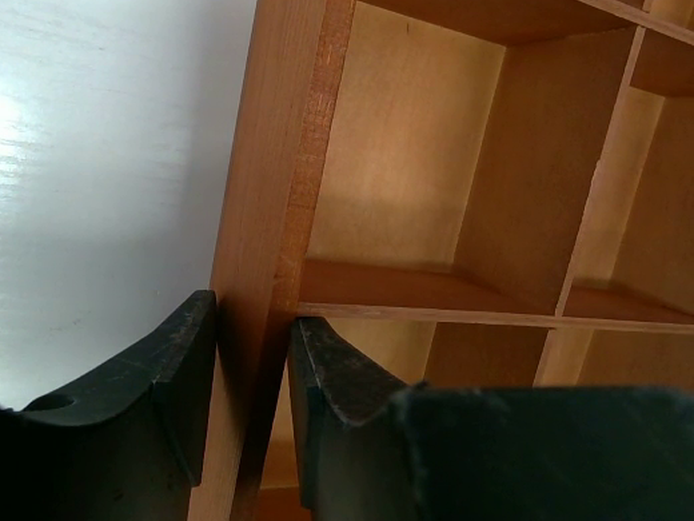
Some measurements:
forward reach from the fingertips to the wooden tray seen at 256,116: 2.4 centimeters
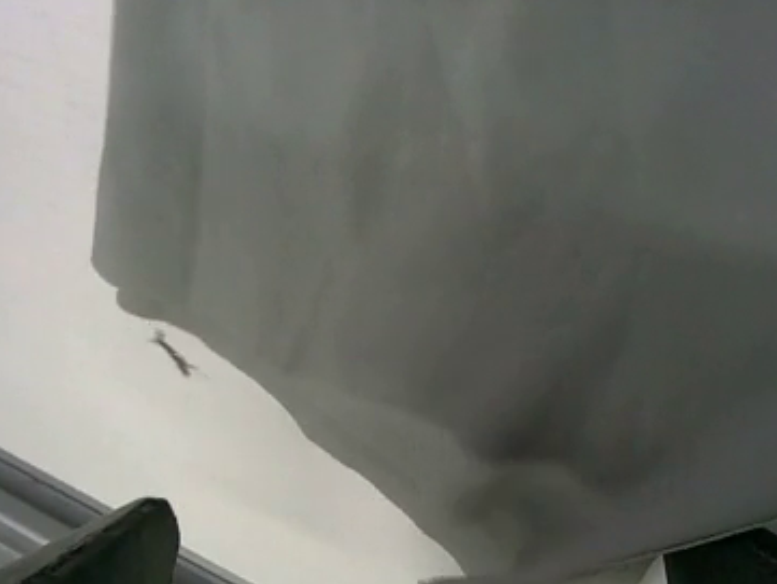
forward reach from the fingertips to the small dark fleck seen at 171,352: 5.7 centimeters
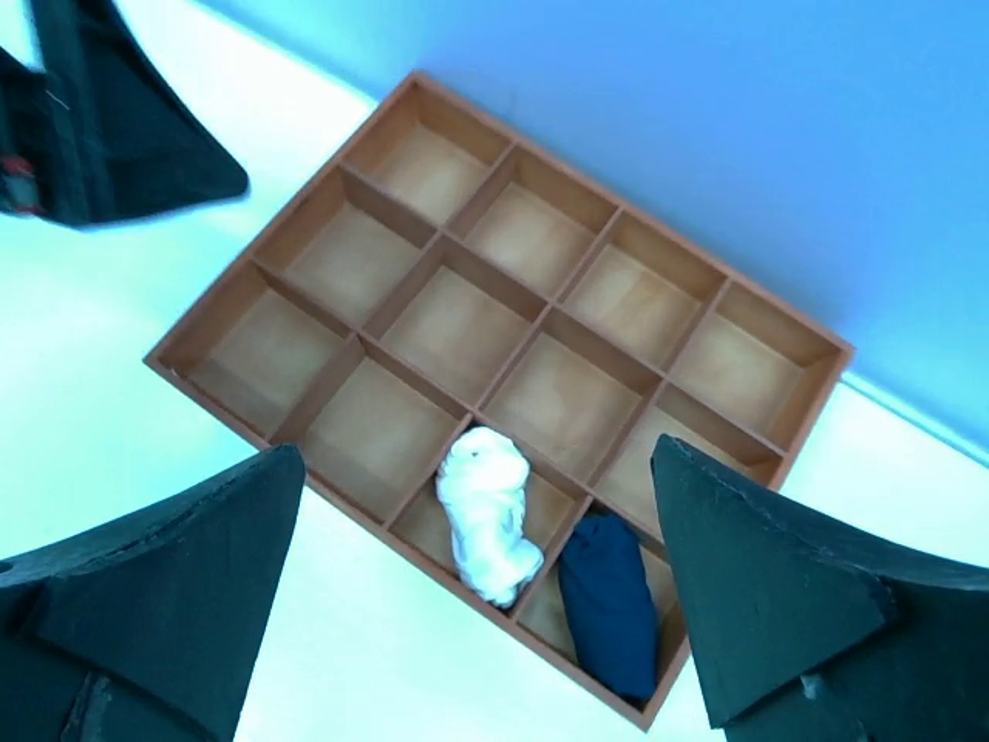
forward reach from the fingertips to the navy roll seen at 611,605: 3.5 centimeters
